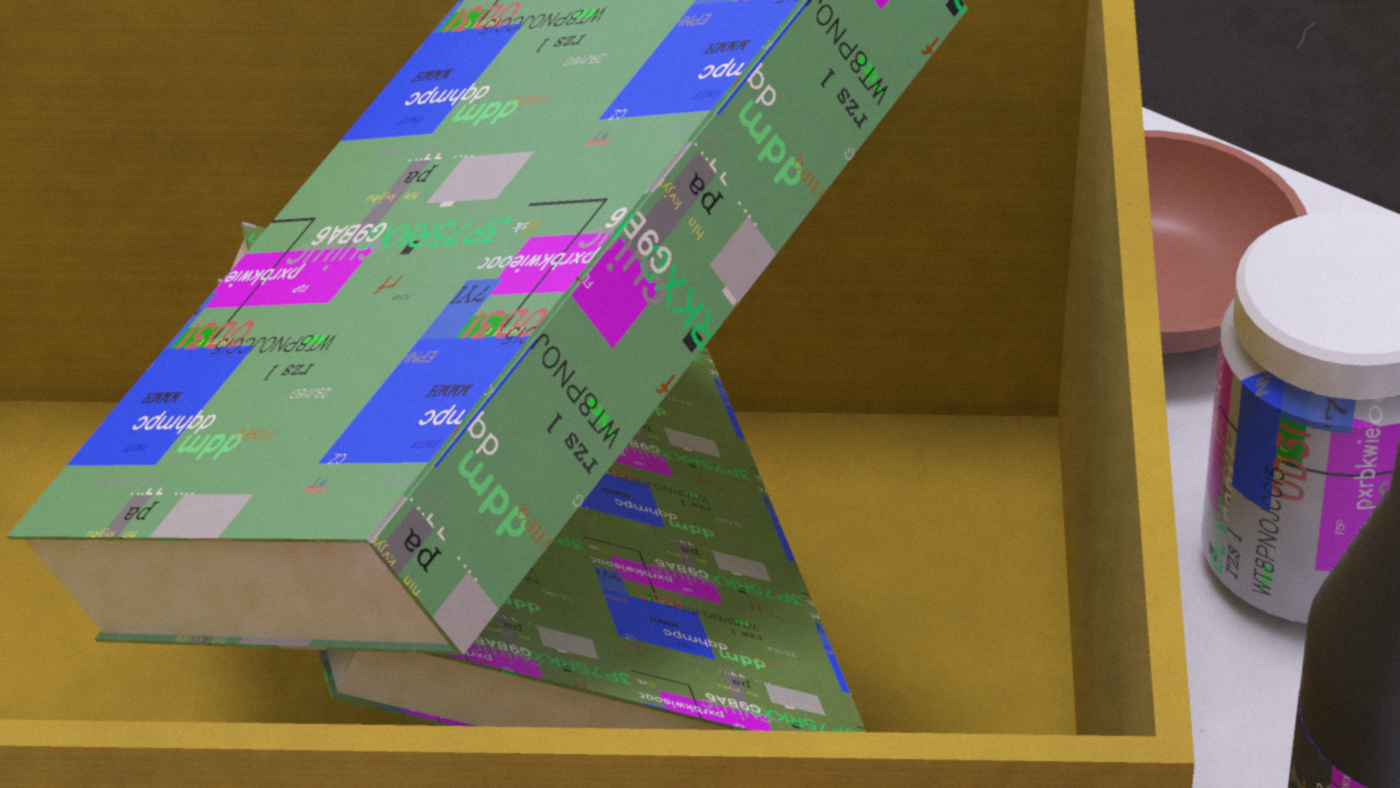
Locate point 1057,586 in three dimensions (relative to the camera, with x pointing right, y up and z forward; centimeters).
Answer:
(9.2, -4.9, 145.4)

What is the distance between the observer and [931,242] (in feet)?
4.799

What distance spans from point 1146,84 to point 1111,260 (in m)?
1.687

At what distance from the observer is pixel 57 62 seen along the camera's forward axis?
1425 millimetres

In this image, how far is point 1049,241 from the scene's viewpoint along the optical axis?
146.2cm

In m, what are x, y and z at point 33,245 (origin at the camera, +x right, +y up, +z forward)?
(-0.172, 0.038, 1.466)

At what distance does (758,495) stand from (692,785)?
19.7 cm

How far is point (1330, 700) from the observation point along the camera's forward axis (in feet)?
4.071

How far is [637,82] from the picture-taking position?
1273 millimetres

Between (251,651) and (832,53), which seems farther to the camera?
(251,651)

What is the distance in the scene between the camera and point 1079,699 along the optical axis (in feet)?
4.611

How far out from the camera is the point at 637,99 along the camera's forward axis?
126.6 centimetres

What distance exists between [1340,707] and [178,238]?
372mm

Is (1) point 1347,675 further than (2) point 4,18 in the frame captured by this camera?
No

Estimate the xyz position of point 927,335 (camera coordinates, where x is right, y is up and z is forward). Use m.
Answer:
(0.060, 0.015, 1.484)

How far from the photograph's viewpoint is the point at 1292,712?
56.12 inches

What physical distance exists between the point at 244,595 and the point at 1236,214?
0.409m

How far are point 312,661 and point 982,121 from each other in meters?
0.218

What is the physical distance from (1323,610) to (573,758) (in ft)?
0.588

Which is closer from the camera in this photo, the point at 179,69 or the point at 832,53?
the point at 832,53

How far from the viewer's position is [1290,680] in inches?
56.45
